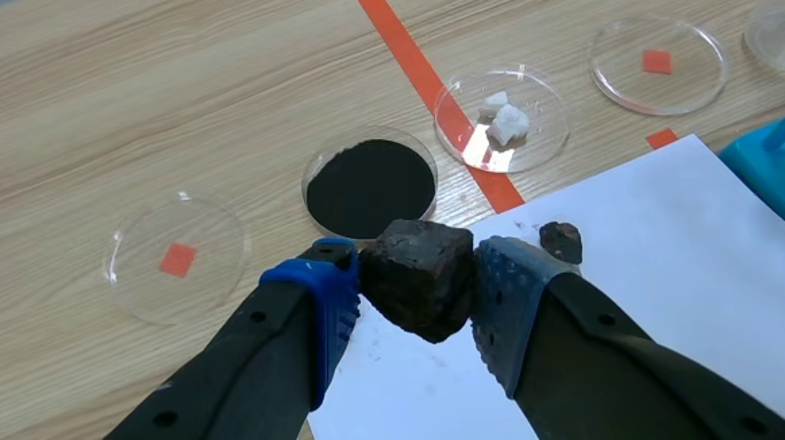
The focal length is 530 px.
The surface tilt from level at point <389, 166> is 1°.
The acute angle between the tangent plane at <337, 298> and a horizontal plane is 84°.
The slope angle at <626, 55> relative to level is 0°.
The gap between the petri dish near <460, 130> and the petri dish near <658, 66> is 29 mm.
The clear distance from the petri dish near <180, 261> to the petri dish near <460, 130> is 144 mm.
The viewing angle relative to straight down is 31°.
